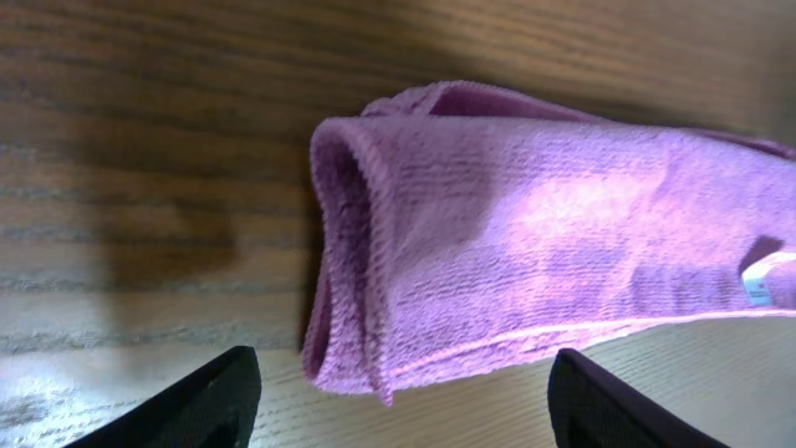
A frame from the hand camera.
left-right and up-down from the tool axis to the cloth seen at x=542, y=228	right 5.0 cm, up 0.9 cm
the white tag lateral displacement from the fingertips	right 19.8 cm
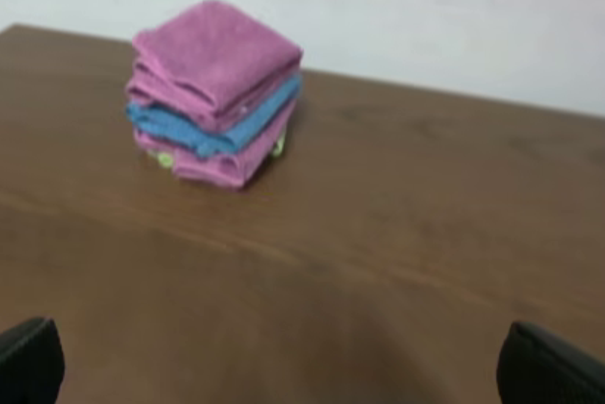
the cloth seen at x=216, y=59 lateral displacement from the fingertips	left 5.4 cm
